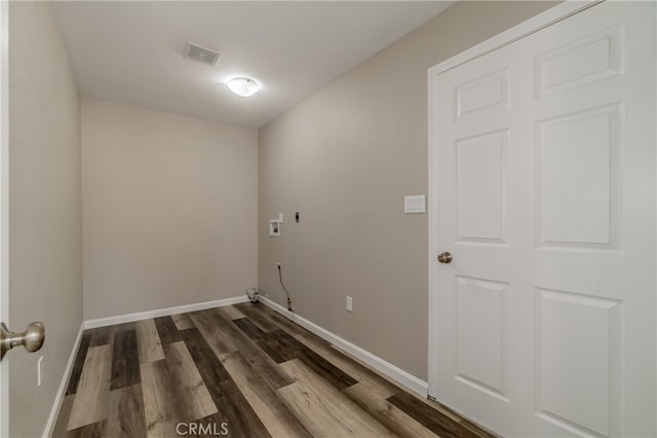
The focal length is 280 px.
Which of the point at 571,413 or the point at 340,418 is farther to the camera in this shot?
the point at 340,418

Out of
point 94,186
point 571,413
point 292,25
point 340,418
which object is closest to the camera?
point 571,413

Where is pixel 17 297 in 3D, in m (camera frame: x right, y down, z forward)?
(-1.20, 0.30, 1.10)

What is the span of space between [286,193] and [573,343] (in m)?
2.88

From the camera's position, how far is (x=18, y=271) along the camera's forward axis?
111 centimetres

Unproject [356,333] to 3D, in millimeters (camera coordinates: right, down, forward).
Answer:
(243, 986, 2443)

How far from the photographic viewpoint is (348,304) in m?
2.54

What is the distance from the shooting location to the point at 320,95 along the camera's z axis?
291 cm

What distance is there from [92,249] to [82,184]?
2.31ft

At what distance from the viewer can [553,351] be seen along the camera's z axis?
1.37 metres

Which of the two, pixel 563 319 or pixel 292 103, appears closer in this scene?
pixel 563 319

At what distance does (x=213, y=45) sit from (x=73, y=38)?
0.99 m

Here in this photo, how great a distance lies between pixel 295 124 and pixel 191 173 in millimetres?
1521

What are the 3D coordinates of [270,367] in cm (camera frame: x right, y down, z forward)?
(-46, 118, 225)

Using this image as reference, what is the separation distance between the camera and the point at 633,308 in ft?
3.80

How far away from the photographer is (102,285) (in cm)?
314

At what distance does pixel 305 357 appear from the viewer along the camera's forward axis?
2416 mm

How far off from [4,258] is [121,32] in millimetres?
2166

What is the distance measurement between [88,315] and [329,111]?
3349 mm

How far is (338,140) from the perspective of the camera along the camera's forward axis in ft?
8.73

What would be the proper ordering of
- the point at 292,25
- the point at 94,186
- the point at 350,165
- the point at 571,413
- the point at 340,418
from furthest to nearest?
the point at 94,186
the point at 350,165
the point at 292,25
the point at 340,418
the point at 571,413

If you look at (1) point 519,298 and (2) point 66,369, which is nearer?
(1) point 519,298

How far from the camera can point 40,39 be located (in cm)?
148
